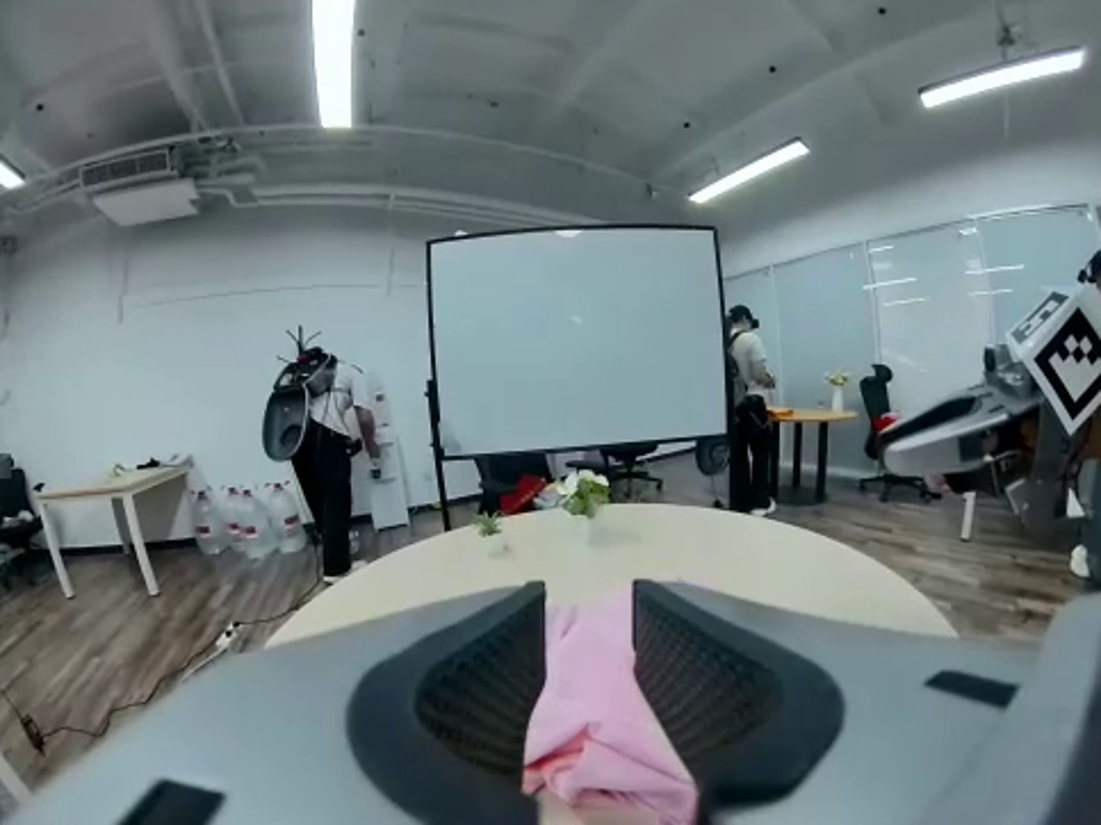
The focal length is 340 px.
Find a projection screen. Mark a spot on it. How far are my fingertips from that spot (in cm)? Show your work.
Where the fingertips would meet: pixel (609, 573), depth ≈ 11.0 cm
Projection screen: pixel (573, 349), depth ≈ 131.3 cm
Forward = object depth − fingertip depth = 131.3 − 11.0 = 120.3 cm
Right of the fingertips ≈ -5.6 cm
Down from the fingertips ≈ -30.9 cm
Straight-line distance = √(forward² + right² + down²) = √(120.3² + (-5.6)² + (-30.9)²) = 124.3 cm
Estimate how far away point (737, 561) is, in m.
0.565
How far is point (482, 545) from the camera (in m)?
0.719
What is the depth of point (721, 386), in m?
1.370
